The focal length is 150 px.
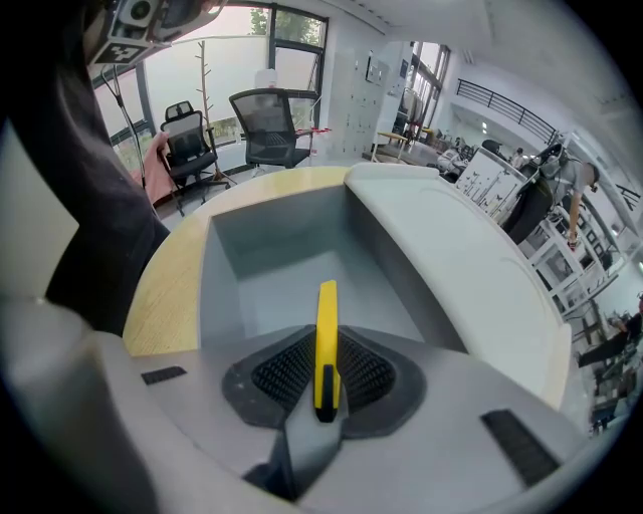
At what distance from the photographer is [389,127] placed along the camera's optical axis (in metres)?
2.619

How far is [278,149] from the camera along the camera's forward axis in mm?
1066

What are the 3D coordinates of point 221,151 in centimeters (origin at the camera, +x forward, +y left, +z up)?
(158.2, 139.8, 137.3)

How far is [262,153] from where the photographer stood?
1.097 m

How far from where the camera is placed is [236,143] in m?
1.783

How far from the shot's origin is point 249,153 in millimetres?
1094

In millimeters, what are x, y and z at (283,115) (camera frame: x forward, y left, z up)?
(802, 278, 930)

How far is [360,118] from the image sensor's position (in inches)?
83.88

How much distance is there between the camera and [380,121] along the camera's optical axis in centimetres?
240.6

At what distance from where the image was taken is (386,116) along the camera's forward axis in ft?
7.791

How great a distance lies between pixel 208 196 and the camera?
1514mm
